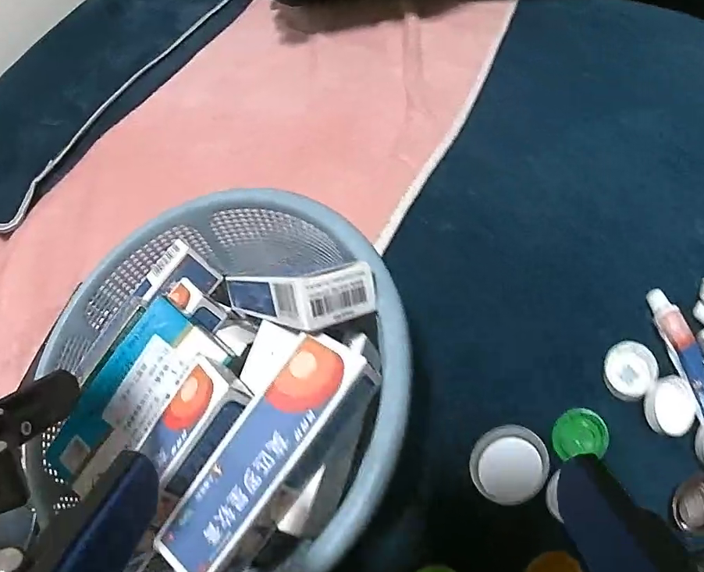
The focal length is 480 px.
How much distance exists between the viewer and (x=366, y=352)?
0.220 meters

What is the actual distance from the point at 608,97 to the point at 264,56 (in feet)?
1.339

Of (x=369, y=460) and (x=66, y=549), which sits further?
(x=369, y=460)

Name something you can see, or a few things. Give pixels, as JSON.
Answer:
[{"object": "light-blue mesh basket", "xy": [233, 198]}]

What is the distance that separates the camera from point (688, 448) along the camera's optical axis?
7.56 inches

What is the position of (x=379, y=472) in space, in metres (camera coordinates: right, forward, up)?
(0.011, 0.180, -0.073)

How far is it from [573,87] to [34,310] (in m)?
0.565

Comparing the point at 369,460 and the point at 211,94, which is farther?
the point at 211,94

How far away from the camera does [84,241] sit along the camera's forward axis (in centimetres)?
46.1

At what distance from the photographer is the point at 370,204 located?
35.7cm

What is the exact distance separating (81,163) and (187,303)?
1.320 feet

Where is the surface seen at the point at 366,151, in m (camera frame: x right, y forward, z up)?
(0.012, 0.390, 0.112)

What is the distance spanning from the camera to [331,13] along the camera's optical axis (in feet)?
1.823

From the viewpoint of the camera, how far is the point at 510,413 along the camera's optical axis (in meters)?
0.242

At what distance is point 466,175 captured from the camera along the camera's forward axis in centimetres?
34.3

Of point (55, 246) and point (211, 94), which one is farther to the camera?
point (211, 94)

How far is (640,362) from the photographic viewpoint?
8.60 inches

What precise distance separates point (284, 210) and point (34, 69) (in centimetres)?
68.0
